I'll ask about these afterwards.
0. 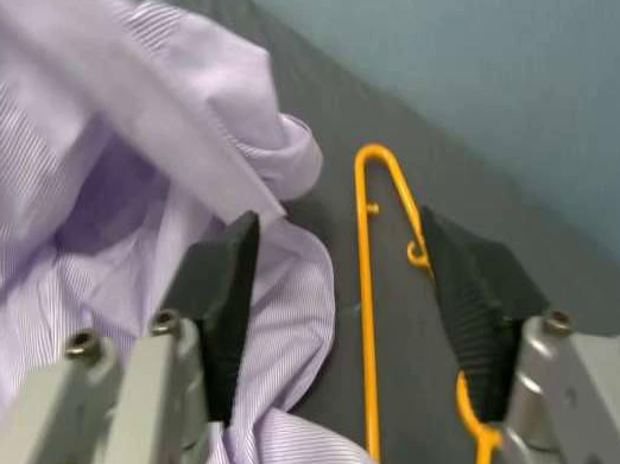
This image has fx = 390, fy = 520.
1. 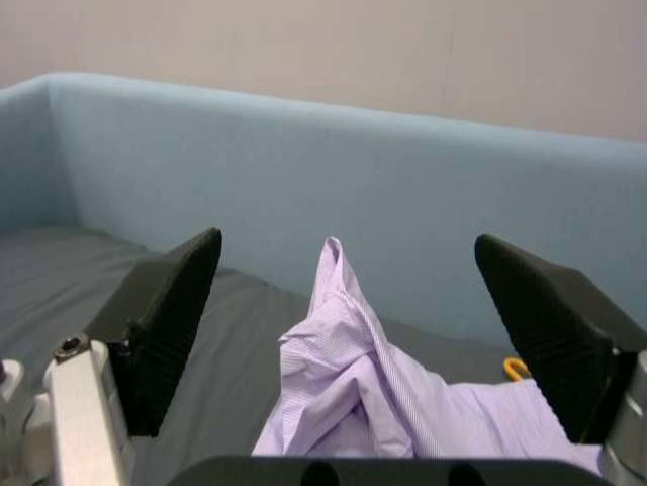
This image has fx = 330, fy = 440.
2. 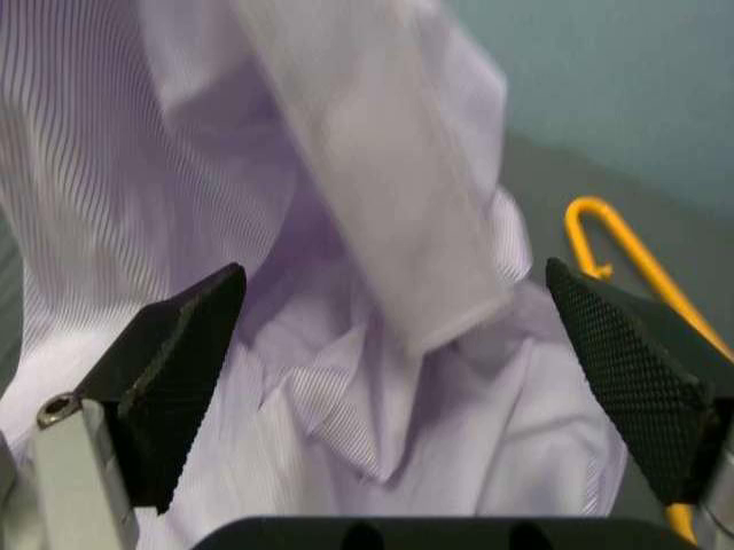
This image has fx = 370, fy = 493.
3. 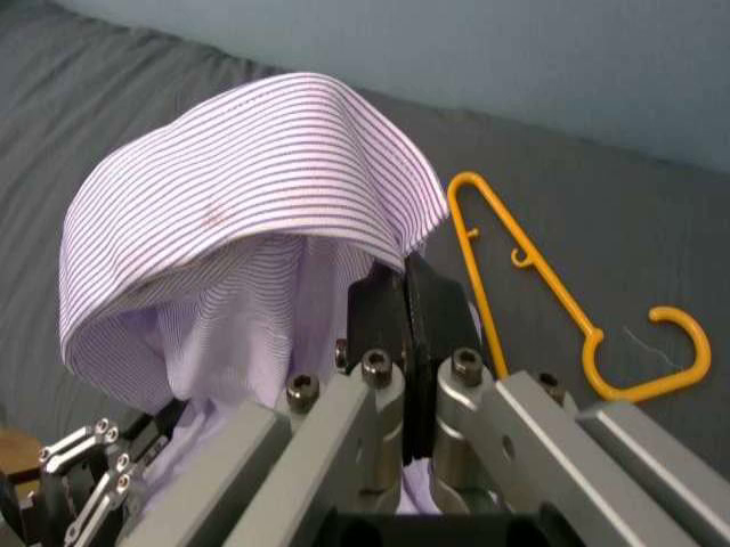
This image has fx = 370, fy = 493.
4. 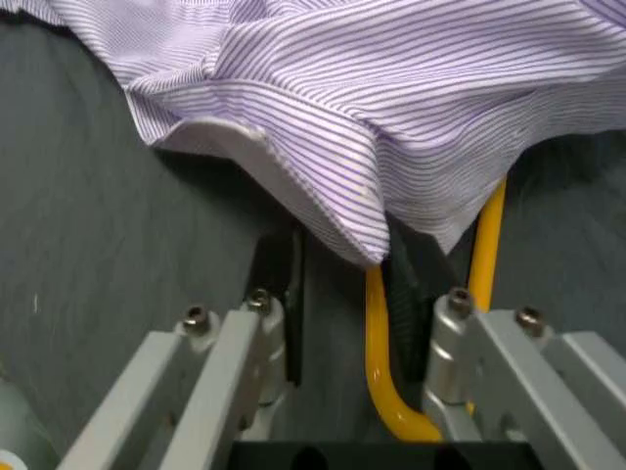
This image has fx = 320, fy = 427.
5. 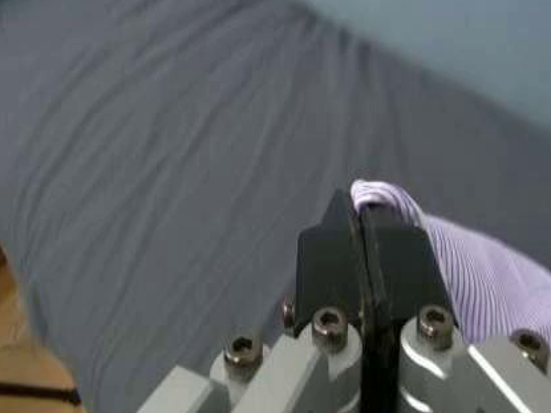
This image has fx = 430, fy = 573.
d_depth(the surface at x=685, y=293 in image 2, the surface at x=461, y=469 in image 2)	111 millimetres
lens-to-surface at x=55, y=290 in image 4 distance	172 millimetres
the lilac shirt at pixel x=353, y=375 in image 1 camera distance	395 millimetres
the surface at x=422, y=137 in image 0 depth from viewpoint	558 millimetres
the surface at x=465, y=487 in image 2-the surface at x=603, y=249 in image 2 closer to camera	the surface at x=465, y=487 in image 2
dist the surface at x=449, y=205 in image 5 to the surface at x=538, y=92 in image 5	193 millimetres
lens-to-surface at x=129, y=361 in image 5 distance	515 millimetres
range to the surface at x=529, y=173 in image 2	451 millimetres
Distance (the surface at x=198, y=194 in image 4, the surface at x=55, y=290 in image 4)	85 millimetres
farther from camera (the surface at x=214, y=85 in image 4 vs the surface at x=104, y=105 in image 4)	the surface at x=104, y=105 in image 4
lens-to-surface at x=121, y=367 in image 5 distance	517 millimetres
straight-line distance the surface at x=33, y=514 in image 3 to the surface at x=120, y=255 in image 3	276 millimetres
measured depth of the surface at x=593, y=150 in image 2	483 millimetres
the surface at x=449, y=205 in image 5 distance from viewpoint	491 millimetres
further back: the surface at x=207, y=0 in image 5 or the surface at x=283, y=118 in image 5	the surface at x=207, y=0 in image 5
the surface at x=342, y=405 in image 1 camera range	393 millimetres
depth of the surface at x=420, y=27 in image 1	827 millimetres
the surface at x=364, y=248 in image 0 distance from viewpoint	398 millimetres
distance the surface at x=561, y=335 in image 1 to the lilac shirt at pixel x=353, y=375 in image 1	325 millimetres
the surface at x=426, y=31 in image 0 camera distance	519 millimetres
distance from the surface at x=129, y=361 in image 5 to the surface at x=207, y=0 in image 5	532 millimetres
